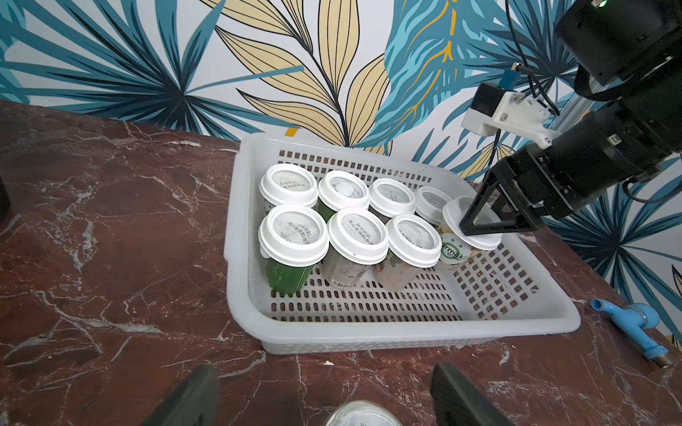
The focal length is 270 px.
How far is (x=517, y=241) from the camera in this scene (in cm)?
36.6

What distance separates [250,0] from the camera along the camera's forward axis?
0.436 meters

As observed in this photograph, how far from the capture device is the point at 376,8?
0.496m

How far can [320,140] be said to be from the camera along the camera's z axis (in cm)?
61.5

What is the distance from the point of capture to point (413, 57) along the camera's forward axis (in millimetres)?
566

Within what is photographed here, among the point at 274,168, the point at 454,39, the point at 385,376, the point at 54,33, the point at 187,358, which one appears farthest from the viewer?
the point at 454,39

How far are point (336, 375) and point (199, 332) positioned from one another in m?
0.138

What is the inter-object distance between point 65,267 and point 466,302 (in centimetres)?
47.1

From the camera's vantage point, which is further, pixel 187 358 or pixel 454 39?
pixel 454 39

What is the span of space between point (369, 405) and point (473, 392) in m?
0.155

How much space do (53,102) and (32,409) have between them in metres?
0.481

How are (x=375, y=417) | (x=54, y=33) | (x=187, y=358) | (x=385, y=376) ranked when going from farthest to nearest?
1. (x=54, y=33)
2. (x=385, y=376)
3. (x=187, y=358)
4. (x=375, y=417)

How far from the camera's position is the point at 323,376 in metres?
0.264

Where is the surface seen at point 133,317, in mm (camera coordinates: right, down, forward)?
(-193, 91, 241)

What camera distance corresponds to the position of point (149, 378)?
213mm

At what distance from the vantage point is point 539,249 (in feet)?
1.992

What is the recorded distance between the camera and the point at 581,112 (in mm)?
724

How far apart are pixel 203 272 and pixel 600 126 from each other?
1.278ft

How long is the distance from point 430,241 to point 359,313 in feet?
0.395

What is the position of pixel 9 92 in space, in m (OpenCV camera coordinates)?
(-0.537, -0.183, 0.413)

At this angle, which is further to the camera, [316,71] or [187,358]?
[316,71]

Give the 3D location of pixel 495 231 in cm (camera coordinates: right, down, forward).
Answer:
(15.9, 1.8, 29.5)

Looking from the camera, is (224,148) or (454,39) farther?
(454,39)
